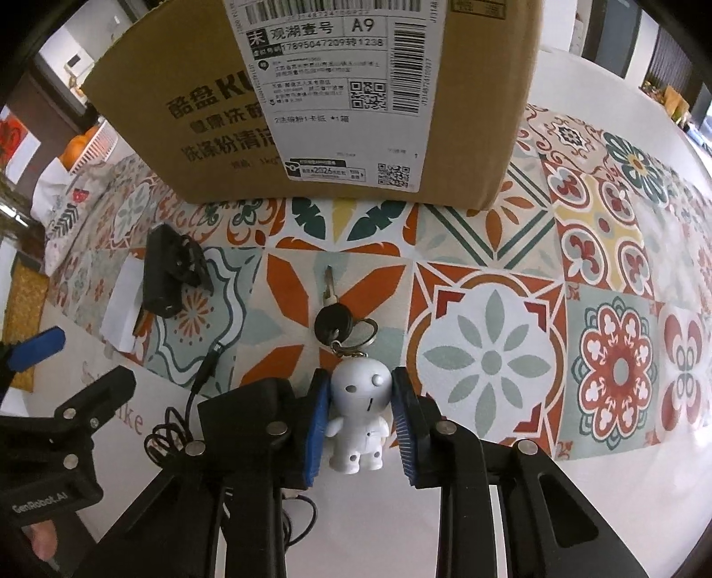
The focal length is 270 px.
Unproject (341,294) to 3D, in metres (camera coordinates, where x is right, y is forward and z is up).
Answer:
(-0.010, 0.147, 0.007)

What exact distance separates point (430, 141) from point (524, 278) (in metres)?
0.087

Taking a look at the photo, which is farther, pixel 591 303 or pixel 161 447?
pixel 161 447

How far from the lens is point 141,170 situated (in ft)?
0.845

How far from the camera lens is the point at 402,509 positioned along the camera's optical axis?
109 millimetres

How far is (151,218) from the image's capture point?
0.688 ft

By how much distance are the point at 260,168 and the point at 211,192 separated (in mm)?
61

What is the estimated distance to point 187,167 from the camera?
0.458ft

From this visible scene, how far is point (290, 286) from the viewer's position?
0.506ft

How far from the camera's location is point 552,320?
0.122 meters

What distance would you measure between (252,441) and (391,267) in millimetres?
109

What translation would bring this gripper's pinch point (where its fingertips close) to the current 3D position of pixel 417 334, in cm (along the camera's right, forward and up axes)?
(2.7, 0.5, 2.3)

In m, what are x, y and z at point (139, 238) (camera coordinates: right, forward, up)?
(-0.225, 0.206, 0.069)

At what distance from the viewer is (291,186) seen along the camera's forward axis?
15.4cm

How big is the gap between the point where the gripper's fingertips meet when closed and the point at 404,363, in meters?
0.022

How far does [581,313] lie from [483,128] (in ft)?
0.368

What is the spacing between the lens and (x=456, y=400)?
121mm

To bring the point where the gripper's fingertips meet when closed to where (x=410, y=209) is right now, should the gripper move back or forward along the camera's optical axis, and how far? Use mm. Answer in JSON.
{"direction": "forward", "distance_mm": 27}

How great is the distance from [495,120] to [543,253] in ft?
0.282

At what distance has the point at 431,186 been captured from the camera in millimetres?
132

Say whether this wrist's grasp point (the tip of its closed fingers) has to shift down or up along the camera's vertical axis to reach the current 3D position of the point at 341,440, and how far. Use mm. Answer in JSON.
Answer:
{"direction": "down", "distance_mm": 20}

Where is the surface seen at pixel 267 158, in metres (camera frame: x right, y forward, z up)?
(-0.051, 0.129, 0.082)

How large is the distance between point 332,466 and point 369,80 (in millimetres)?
159

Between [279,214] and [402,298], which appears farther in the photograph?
[279,214]

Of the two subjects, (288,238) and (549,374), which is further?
(288,238)
